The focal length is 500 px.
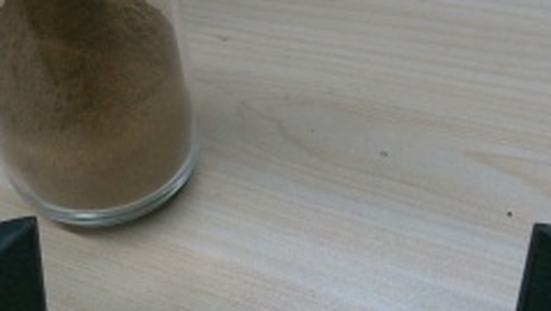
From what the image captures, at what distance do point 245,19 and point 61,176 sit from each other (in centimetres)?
16.5

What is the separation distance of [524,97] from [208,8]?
177mm

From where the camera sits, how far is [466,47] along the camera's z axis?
0.269 meters

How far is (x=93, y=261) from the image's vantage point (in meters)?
0.173

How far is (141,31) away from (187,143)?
0.053 meters

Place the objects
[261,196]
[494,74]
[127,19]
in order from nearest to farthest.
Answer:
[127,19] → [261,196] → [494,74]

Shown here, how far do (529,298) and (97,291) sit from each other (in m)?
0.129

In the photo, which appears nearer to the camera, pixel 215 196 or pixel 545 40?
pixel 215 196

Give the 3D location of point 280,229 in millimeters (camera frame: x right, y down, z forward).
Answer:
(1, 27, 183)

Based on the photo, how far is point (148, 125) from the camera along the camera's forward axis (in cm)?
16.6

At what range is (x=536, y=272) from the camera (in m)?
0.092

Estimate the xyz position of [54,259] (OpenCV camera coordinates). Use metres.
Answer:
(-0.080, 0.037, 0.173)

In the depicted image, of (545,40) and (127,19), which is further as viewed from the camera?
(545,40)

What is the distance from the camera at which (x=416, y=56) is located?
0.264 meters

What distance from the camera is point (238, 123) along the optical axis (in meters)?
0.227

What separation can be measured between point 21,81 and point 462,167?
16.3 centimetres

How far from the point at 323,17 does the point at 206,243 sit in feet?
0.550

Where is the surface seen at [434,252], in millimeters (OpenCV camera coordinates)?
(55, 34, 176)

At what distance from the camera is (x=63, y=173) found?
0.164 m

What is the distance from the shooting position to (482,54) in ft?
0.867

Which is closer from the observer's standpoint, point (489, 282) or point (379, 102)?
point (489, 282)

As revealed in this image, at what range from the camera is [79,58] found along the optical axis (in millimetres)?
141

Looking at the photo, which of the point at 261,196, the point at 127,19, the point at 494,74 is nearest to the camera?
the point at 127,19
